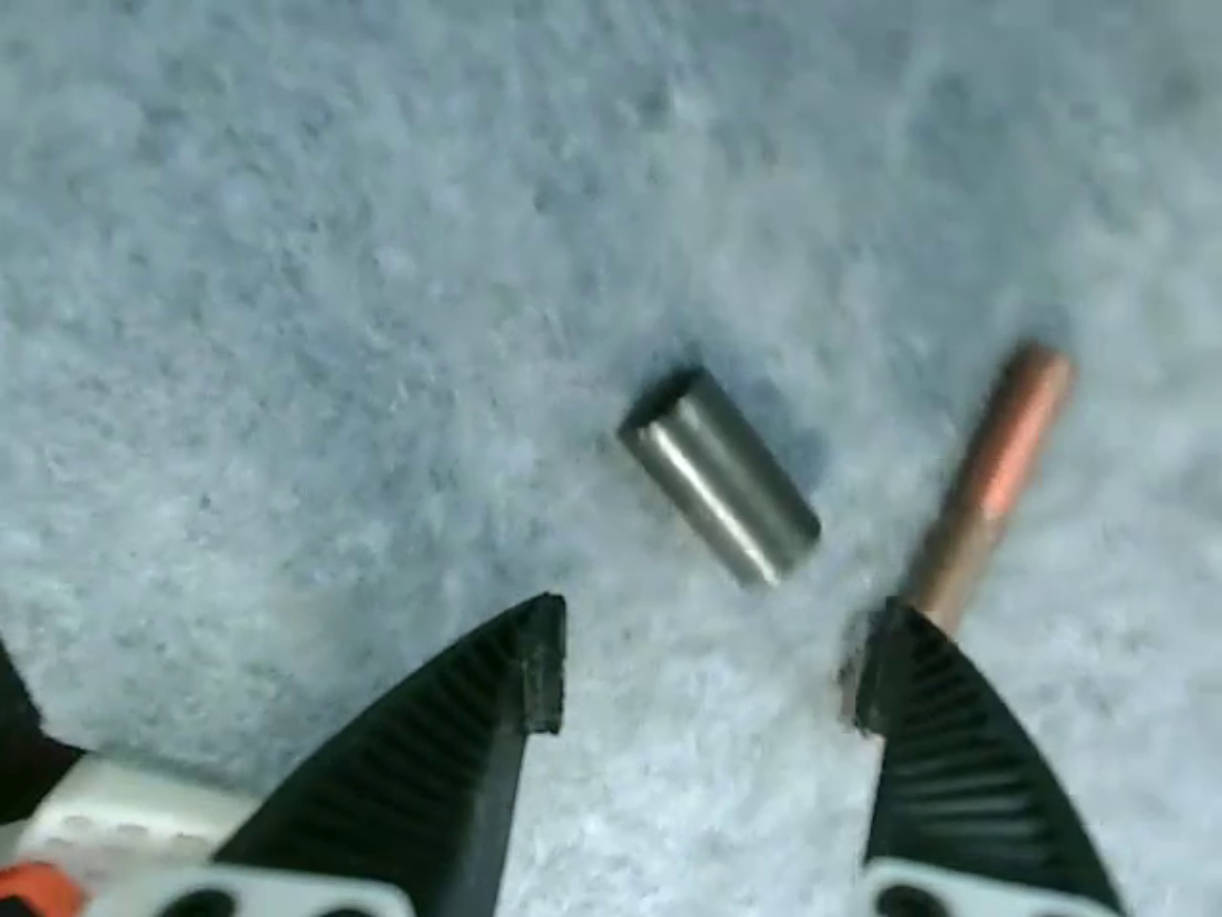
the bolt at column 990, row 488 z-depth: 14 cm
the sleeve at column 724, row 476 real-world length: 4 cm
distance camera to the sleeve at column 724, row 476: 13 cm
